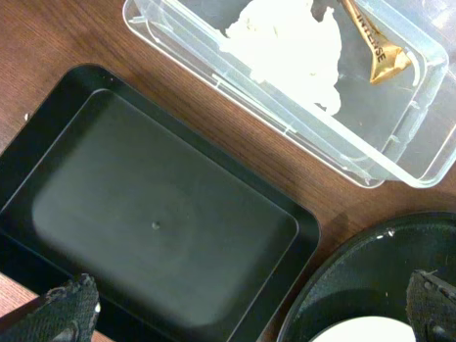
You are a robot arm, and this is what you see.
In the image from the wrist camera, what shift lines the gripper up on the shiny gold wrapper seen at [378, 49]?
right by 5.0 in, then up by 1.8 in
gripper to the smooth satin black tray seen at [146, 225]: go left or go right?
left
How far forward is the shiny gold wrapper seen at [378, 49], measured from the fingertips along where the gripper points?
about 11.0 in
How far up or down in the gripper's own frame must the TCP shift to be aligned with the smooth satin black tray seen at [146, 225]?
down by 4.2 in
